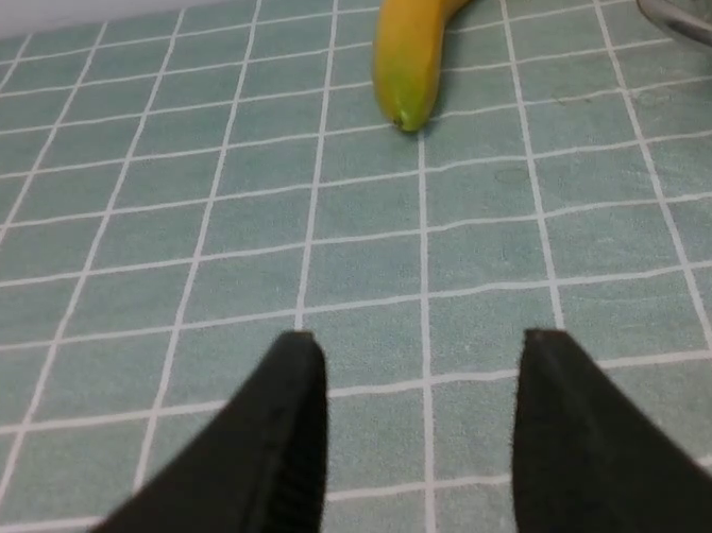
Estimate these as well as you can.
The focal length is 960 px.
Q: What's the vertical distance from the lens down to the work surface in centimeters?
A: 24.7
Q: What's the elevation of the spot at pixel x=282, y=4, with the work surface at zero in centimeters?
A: 0.0
